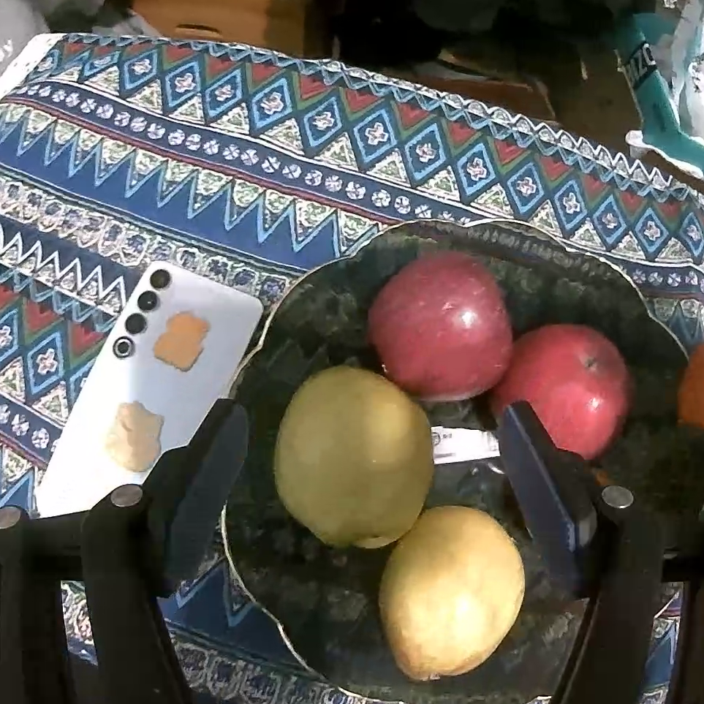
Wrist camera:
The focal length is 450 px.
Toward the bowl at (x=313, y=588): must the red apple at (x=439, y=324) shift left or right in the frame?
left
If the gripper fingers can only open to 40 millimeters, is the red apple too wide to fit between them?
Yes
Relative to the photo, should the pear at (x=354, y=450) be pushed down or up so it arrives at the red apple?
up
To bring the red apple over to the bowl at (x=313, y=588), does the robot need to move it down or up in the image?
down
